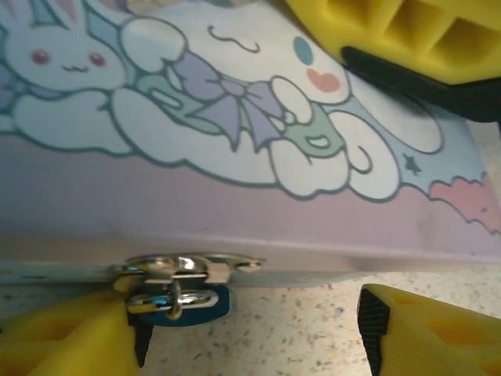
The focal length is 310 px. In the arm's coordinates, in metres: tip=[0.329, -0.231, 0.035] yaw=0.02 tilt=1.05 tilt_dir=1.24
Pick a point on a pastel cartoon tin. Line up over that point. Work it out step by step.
Pastel cartoon tin: at (235, 180)
Where the gripper would land: (254, 299)
Error right in the picture ≈ -0.032 m
Error up in the picture ≈ 0.010 m
Picture right, in the arm's axes = (cos(yaw), sin(yaw)) = (cos(0.02), sin(0.02)) = (1.000, 0.020)
Picture up, in the arm's axes = (-sin(yaw), cos(yaw)) = (-0.020, 1.000)
Move = error right * picture right + error up * picture up = -0.032 * (1.000, 0.020) + 0.010 * (-0.020, 1.000) = (-0.032, 0.009) m
Target = tip + move = (0.329, -0.231) + (-0.032, 0.009) = (0.297, -0.222) m
Distance to move = sqrt((-0.032)^2 + 0.009^2) = 0.033 m
Already lined up (within 0.02 m)? 0.033 >= 0.02, so no
